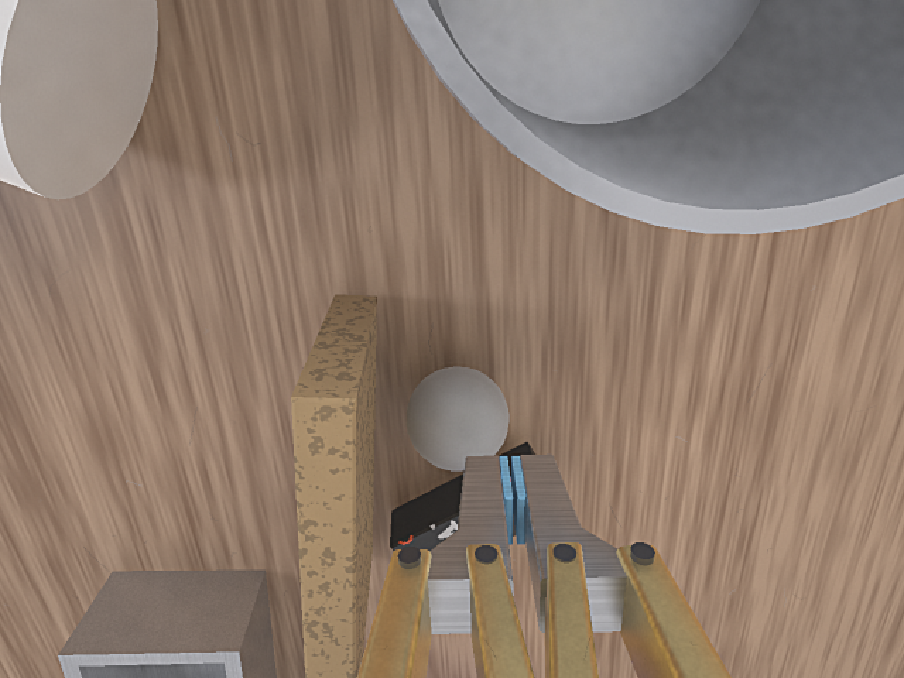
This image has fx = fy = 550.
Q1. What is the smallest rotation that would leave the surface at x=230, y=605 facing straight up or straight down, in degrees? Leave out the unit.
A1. 90

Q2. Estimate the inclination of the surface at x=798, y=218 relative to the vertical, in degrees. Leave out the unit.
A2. 90

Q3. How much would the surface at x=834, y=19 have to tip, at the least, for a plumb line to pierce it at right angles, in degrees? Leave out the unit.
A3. 82

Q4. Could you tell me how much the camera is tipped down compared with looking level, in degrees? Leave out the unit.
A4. 67

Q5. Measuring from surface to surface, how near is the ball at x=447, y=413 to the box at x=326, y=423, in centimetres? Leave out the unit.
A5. 1.1

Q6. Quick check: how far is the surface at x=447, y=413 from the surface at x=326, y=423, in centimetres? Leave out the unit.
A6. 5.4

